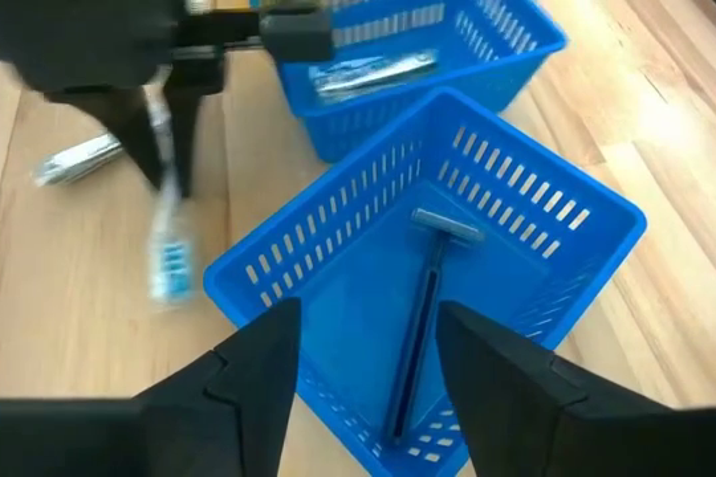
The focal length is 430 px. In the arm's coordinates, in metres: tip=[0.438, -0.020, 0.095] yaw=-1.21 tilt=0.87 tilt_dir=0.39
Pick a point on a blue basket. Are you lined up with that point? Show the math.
Blue basket: pixel (336, 253)
Spot straight below the gripper: (365, 389)
Error right in the image ≈ -0.014 m
Error up in the image ≈ 0.067 m
Image right, in the arm's axes = (cos(yaw), sin(yaw)) = (cos(-1.21), sin(-1.21)) = (0.353, -0.936)
Image up, in the arm's axes = (-sin(yaw), cos(yaw)) = (0.936, 0.353)
Move = error right × image right + error up × image up = -0.014 × (0.353, -0.936) + 0.067 × (0.936, 0.353) = (0.058, 0.037) m
Target = tip + move = (0.438, -0.020) + (0.058, 0.037) = (0.496, 0.017) m
Distance to move = √(0.058² + 0.037²) = 0.069 m
Lined up (within 0.02 m)? 0.069 ≥ 0.02, so no
